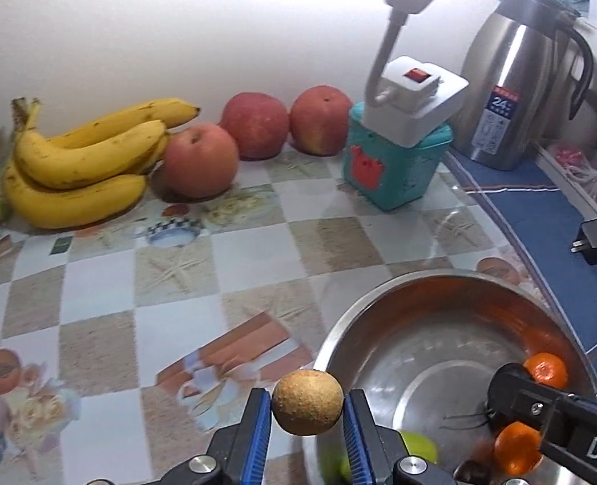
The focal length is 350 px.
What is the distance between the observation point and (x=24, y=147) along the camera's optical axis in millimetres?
262

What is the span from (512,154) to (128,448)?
53.9 cm

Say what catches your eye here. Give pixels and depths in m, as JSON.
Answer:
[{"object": "small tan fruit", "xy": [307, 401], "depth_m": 0.104}]

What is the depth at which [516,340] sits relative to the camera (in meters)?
0.235

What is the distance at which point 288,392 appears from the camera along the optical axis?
0.353ft

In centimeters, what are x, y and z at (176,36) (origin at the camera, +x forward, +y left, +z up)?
(33.0, 13.4, 23.9)

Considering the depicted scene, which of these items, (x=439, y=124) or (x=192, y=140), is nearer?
(x=439, y=124)

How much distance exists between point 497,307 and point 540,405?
155 millimetres

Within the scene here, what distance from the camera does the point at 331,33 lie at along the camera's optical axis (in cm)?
37.5

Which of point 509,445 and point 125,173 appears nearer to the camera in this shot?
point 509,445

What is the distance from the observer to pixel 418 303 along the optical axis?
9.41 inches

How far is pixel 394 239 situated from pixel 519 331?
0.444 ft

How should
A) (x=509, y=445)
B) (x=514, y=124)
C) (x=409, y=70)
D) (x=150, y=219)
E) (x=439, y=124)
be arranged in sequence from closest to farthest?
1. (x=509, y=445)
2. (x=409, y=70)
3. (x=439, y=124)
4. (x=150, y=219)
5. (x=514, y=124)

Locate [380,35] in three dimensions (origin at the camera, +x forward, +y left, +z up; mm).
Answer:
(389, -102, 273)

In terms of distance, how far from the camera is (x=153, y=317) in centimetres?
23.2

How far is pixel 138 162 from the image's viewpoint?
0.310 metres

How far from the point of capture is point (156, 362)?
210mm

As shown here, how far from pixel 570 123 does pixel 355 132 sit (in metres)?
0.569
